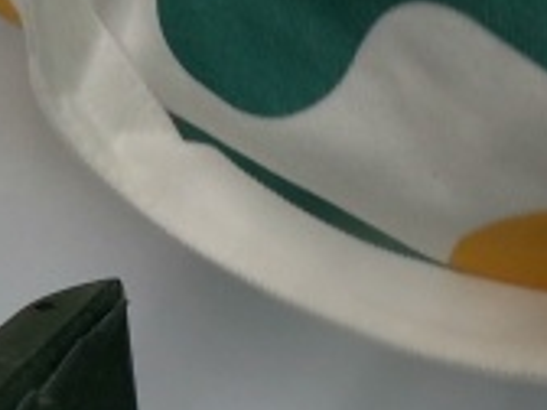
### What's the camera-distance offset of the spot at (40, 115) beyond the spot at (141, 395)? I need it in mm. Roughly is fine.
43 millimetres.

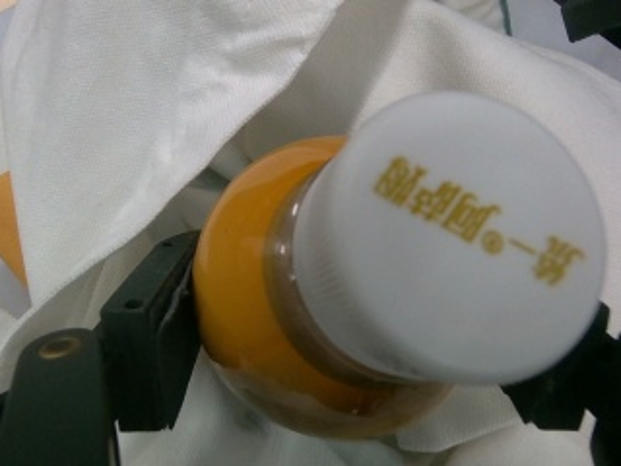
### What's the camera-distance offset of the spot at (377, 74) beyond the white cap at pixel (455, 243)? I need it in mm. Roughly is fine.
100 millimetres.

